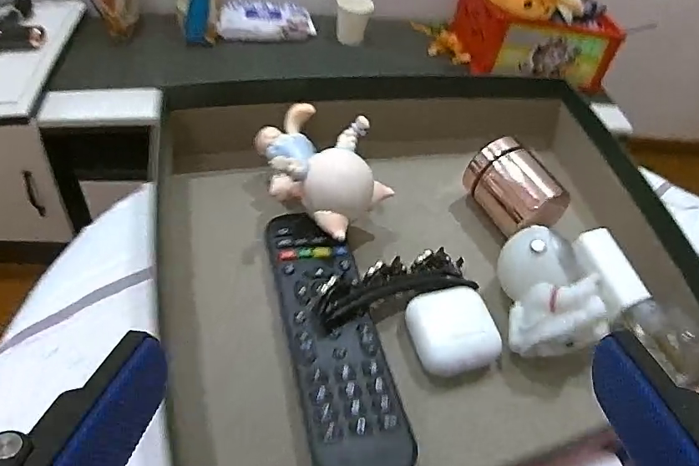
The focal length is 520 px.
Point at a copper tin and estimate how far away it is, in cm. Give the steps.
Position in the image: (513, 185)
Endpoints: (483, 216), (542, 165)
Apparent size = sqrt((542 - 483)**2 + (216 - 165)**2) = 78 px
Real size ~ 4.7 cm
Distance = focal length * real size / apparent size = 520 * 4.7 / 78 = 31.3 cm
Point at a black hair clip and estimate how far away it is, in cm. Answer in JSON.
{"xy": [387, 285], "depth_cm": 25.0}
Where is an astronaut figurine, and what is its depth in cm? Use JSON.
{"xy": [542, 296], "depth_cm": 23.8}
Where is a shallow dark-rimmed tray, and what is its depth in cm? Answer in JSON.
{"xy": [617, 180], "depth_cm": 31.3}
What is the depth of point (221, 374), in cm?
22.1
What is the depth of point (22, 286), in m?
0.94
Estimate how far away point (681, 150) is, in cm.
170.9
